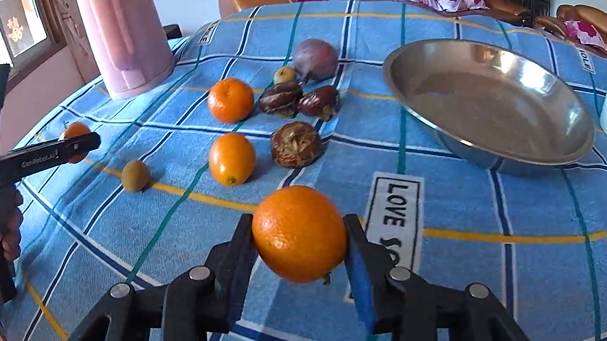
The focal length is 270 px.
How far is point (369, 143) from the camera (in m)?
0.217
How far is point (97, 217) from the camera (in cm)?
19.1
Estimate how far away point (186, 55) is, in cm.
42.3
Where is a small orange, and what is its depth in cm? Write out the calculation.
Pixel: (231, 99)
Opposite edges: (230, 77), (230, 123)
Size in pixels = 123 − 77 = 46 px
True size ≈ 4.5 cm
Distance = focal length × true size ÷ size in pixels = 270 × 4.5 ÷ 46 = 26.4 cm
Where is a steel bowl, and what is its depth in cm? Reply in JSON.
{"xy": [489, 103], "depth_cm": 23.7}
